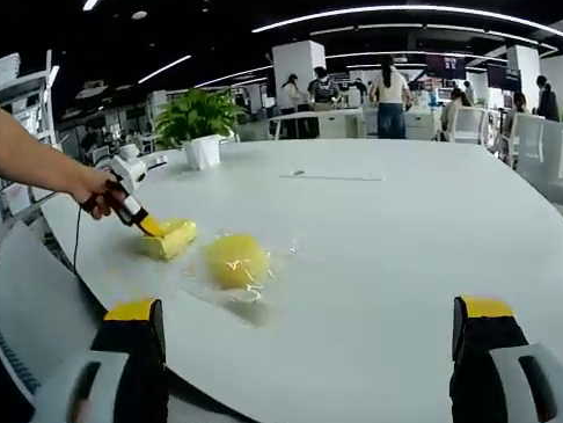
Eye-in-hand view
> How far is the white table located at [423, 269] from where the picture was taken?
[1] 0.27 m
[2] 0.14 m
1
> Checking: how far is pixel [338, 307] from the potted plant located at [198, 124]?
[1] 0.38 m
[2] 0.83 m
2
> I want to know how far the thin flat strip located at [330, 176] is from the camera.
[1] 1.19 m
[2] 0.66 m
2
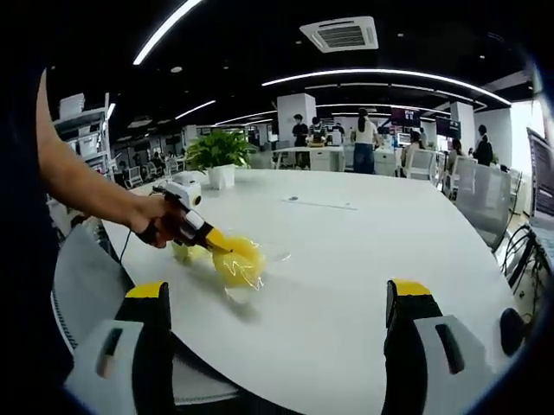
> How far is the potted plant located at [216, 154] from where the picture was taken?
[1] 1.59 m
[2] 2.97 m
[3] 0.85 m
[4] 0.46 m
3
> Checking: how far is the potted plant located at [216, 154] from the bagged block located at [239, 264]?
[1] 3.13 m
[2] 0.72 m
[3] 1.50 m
2
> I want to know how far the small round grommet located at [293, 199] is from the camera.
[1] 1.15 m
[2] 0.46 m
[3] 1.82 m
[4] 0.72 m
4
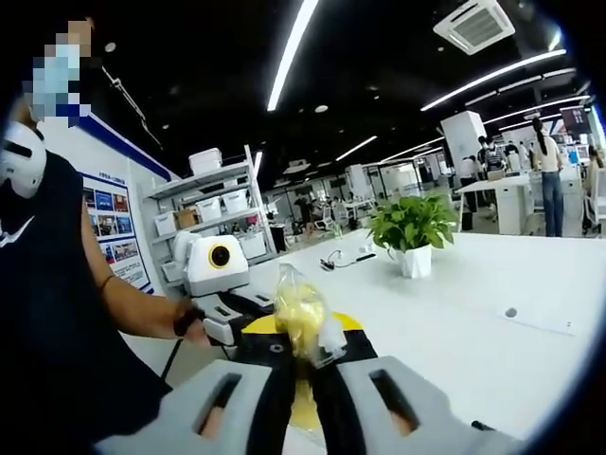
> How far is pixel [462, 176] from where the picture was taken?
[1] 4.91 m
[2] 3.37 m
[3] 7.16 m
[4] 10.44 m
2
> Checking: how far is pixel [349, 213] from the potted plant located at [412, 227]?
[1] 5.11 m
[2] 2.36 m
1
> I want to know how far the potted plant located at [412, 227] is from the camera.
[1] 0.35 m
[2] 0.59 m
2
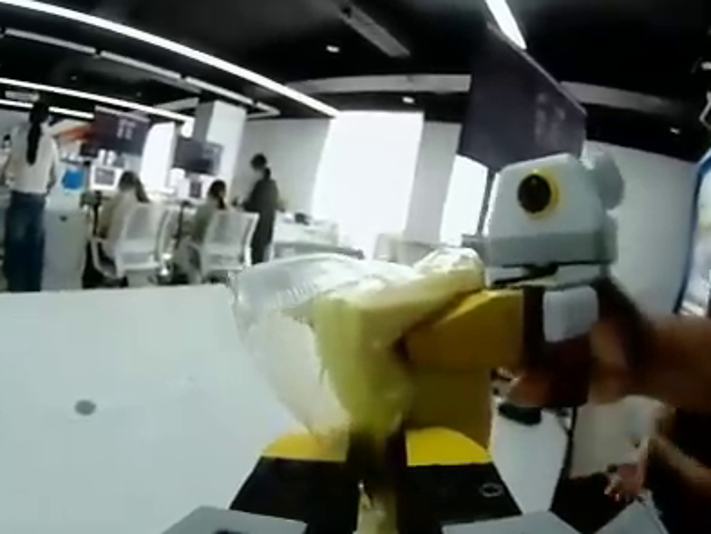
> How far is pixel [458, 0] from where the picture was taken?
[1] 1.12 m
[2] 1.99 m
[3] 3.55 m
2
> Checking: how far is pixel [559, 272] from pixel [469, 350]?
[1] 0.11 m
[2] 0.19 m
1
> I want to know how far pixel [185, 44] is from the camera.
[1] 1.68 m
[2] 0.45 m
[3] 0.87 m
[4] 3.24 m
4
